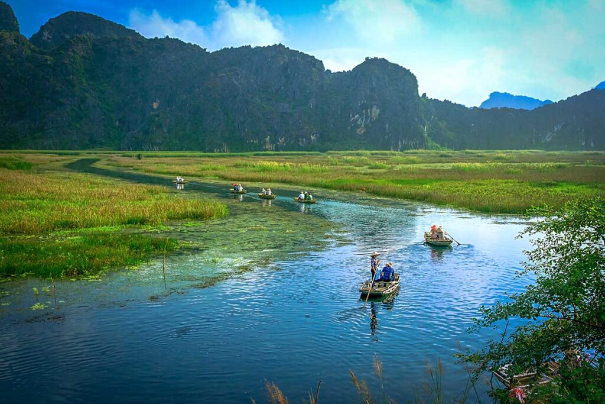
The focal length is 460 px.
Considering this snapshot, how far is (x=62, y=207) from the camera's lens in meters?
38.9

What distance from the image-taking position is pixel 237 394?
42.4 feet

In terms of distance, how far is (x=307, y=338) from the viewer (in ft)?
54.9

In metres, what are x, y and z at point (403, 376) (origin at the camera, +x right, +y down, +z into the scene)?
(3.06, 5.30, 13.96)

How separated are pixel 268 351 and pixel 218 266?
37.3 ft

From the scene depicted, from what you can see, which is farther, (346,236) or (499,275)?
(346,236)

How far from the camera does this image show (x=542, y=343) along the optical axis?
37.0ft

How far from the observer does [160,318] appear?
18.3m

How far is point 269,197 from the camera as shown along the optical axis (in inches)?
2292

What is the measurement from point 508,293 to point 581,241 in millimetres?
10686

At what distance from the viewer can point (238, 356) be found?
15156mm

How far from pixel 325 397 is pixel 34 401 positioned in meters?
7.89

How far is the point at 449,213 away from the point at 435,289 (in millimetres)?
26857

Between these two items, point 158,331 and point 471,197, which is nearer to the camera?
point 158,331

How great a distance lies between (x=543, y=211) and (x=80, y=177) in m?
73.3

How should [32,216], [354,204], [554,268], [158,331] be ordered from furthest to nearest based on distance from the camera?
[354,204]
[32,216]
[158,331]
[554,268]

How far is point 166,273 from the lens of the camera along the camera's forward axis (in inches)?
967

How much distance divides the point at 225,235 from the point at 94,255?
10.9 meters

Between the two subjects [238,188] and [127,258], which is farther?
[238,188]

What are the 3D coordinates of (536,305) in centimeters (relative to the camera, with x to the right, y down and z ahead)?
(995, 440, 1956)

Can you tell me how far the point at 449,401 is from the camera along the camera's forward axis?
12500 mm

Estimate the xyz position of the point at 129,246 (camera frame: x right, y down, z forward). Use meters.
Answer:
(-10.67, 2.74, 28.38)

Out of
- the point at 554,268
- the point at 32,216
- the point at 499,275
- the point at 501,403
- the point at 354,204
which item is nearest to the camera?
the point at 501,403
